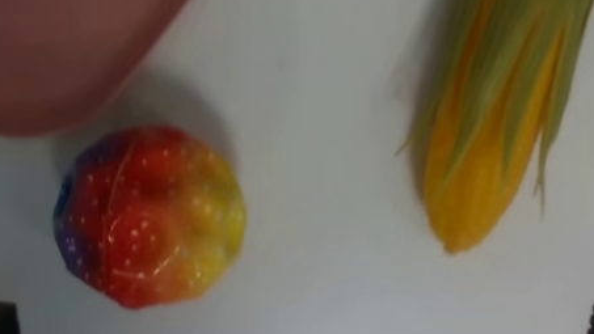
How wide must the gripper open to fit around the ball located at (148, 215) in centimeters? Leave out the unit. 6.3
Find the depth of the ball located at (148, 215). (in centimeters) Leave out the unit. 25.4
